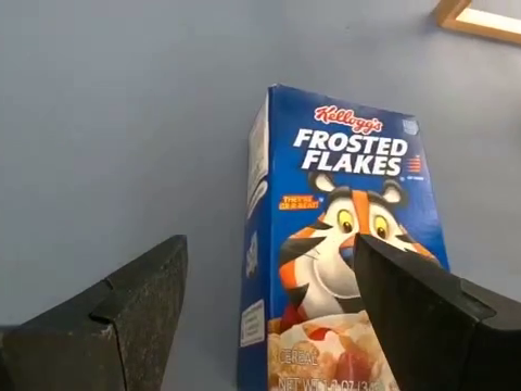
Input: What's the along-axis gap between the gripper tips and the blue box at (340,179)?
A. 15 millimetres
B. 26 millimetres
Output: B. 26 millimetres
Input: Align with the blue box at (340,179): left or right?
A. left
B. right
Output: B. right
